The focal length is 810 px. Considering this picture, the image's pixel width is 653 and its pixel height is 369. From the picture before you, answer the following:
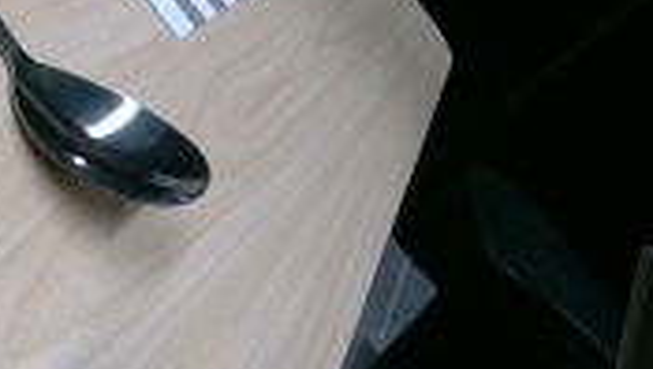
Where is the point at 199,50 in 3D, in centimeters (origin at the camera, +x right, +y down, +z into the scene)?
(-4.2, -4.3, 26.1)

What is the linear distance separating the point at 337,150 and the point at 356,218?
0.031 m

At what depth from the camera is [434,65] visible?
487 millimetres

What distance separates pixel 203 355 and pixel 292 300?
49 millimetres

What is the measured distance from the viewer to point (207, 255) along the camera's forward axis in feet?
0.668

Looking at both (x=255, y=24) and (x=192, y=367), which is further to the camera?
(x=255, y=24)

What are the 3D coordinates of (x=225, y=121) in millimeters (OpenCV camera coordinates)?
(-32, -20, 250)

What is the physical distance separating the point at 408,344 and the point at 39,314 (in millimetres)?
394

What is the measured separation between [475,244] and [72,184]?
273mm

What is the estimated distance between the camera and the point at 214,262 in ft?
0.673

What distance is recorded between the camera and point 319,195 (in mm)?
274

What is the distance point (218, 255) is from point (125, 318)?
4.4 cm

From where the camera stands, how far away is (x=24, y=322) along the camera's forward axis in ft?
0.472

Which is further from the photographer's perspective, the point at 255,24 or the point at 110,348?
the point at 255,24

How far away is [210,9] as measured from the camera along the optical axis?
0.932 ft

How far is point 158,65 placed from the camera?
0.768ft

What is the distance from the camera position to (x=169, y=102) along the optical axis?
228 millimetres

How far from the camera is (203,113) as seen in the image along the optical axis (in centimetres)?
24.1

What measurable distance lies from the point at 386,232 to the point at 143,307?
14.2cm

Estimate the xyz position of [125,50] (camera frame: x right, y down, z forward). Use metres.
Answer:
(-0.057, -0.038, 0.225)
